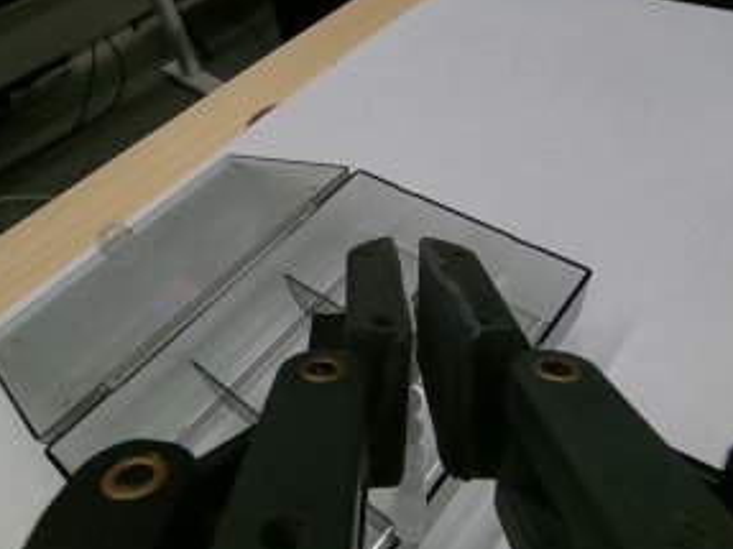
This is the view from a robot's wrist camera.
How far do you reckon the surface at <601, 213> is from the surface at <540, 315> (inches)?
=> Roughly 3.1 in
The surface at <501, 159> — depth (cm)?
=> Roughly 33.2 cm
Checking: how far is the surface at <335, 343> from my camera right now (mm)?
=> Roughly 93 mm
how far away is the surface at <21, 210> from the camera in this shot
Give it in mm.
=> Roughly 1417 mm
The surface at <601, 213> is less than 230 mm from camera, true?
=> No
